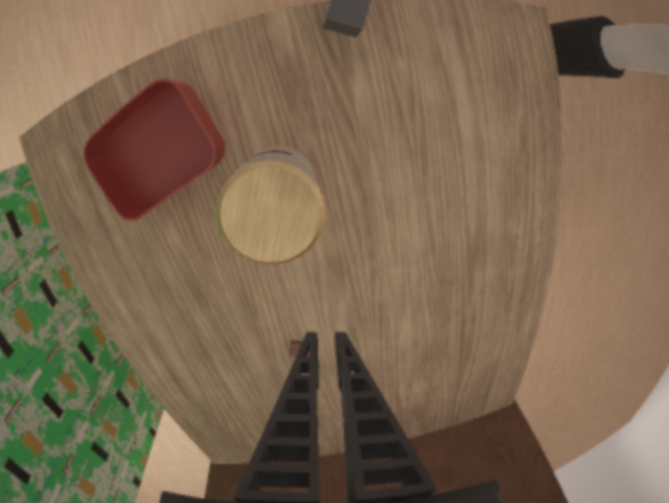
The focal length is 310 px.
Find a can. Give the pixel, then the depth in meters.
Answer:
[271, 207], 0.196 meters

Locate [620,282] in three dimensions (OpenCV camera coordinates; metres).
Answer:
(1.746, 0.146, 1.305)

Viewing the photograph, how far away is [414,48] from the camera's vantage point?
254 millimetres

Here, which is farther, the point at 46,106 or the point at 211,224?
the point at 46,106

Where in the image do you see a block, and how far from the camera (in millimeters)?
(346, 12), 208 millimeters

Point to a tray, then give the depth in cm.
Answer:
(154, 147), 26.0 cm

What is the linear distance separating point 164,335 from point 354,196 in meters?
0.304

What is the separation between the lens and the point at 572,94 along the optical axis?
84.5cm

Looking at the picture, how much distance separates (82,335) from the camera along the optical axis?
1.571ft

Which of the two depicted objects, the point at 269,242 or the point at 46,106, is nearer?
the point at 269,242

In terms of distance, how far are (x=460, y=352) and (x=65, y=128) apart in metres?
0.608

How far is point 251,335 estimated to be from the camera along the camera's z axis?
37.4 cm

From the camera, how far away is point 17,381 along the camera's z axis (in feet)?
0.911

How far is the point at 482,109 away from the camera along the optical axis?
0.938 ft

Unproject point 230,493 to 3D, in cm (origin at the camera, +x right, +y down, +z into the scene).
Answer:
(-19.6, 48.3, 45.6)

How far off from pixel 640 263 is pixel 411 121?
2.130 meters

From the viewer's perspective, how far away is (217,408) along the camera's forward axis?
0.434m

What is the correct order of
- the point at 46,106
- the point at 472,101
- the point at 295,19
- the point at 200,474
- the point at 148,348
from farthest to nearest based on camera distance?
the point at 200,474, the point at 46,106, the point at 148,348, the point at 472,101, the point at 295,19

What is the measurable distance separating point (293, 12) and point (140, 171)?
0.720ft

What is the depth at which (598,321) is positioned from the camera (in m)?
1.413
